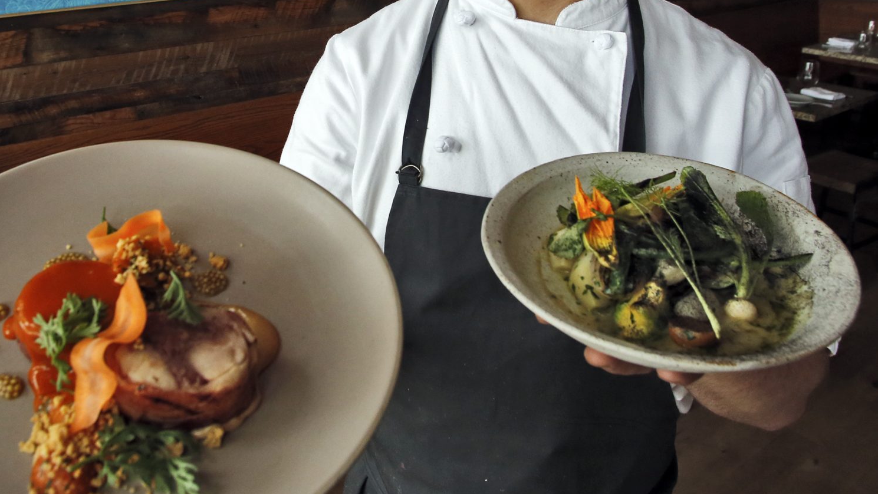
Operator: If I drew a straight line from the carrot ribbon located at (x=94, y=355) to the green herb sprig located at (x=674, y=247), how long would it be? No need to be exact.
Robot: Roughly 0.36 m.
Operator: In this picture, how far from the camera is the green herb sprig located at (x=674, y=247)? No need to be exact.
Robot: The camera is 0.64 m from the green herb sprig located at (x=674, y=247).
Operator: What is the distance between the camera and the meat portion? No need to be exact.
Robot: 0.59 m from the camera.
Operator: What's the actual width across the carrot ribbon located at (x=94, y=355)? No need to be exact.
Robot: Around 0.03 m, I'd say.
